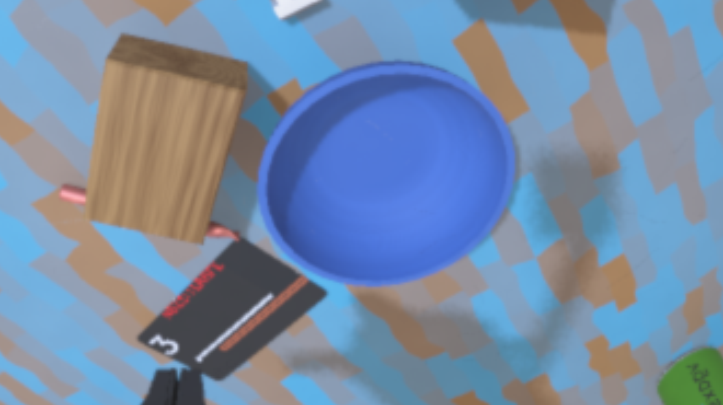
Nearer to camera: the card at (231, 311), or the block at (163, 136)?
The block
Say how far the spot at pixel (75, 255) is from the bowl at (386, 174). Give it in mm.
141mm
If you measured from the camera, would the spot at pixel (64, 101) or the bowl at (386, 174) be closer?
The spot at pixel (64, 101)
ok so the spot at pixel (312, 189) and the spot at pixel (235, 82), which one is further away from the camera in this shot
The spot at pixel (312, 189)
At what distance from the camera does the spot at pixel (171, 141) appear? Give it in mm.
190mm
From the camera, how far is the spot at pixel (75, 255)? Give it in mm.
244mm
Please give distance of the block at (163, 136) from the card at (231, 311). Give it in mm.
113mm
